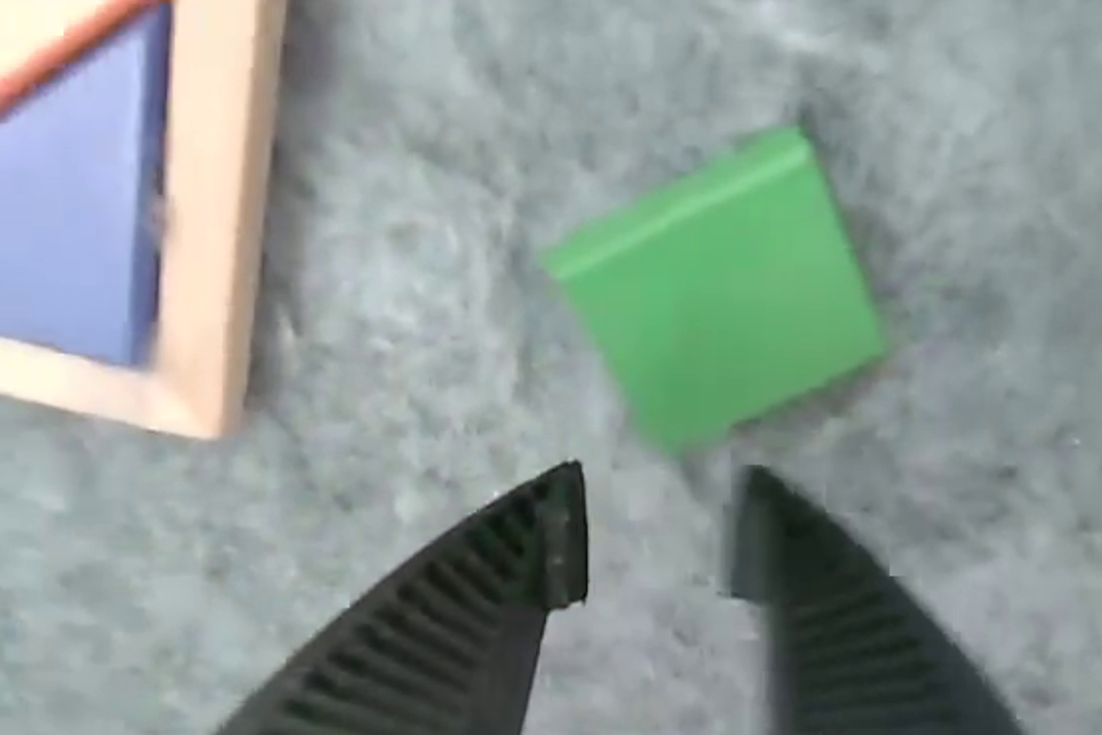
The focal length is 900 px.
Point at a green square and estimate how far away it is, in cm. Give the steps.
Position in the image: (717, 293)
Edges: (606, 357), (844, 233)
Size in the image = √((844 - 606)² + (357 - 233)²) = 268 px
Real size ≈ 3.8 cm
Depth = focal length · real size / size in the image = 900 · 3.8 / 268 = 12.8 cm
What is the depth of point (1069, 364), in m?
0.14
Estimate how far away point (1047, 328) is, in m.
0.14
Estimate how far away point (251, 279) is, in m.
0.13
